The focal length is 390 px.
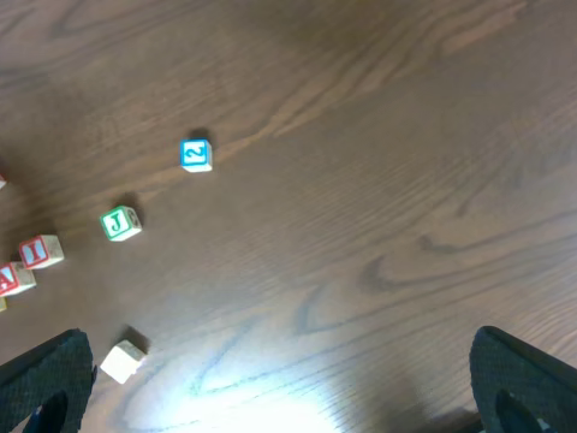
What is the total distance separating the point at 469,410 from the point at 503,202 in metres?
0.238

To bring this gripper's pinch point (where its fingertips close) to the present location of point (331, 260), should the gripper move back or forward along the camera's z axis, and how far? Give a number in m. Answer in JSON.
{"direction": "forward", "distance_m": 0.357}

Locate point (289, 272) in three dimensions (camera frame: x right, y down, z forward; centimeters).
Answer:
(0.0, 6.4, 45.1)

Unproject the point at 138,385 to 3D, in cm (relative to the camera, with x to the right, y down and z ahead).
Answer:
(-17.2, 19.5, 44.2)

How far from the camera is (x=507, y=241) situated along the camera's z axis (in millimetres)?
453

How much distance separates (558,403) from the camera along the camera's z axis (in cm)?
6.7

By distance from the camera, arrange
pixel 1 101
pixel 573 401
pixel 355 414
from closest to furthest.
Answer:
1. pixel 573 401
2. pixel 355 414
3. pixel 1 101

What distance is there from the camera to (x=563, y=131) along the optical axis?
463 mm

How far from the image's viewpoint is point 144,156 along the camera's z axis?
46.2 cm

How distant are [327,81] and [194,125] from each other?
169mm

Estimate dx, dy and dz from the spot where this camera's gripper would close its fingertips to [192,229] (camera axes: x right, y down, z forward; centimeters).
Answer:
(-10.9, -2.0, 36.0)

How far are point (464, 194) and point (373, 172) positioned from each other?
0.108 meters

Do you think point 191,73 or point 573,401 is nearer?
point 573,401

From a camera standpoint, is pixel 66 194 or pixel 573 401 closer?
pixel 573 401

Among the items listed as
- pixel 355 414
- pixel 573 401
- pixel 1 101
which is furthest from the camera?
pixel 1 101

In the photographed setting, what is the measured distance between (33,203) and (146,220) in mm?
141

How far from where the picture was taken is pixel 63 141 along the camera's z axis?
463 mm

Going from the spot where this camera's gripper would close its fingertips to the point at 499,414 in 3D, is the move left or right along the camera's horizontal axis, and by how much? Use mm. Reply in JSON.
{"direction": "right", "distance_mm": 48}

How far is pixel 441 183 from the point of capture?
45.8 centimetres

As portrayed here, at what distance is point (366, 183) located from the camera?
1.505 feet

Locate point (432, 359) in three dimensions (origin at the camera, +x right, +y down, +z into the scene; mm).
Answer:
(162, 160, 444)

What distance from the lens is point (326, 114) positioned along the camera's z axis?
0.465 meters

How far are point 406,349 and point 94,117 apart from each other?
459 mm

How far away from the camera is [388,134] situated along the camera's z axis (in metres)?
0.463

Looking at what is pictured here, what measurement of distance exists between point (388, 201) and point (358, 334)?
0.514 ft

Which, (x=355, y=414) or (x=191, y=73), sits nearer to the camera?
(x=355, y=414)

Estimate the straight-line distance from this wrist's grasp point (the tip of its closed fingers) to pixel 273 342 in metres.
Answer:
0.367
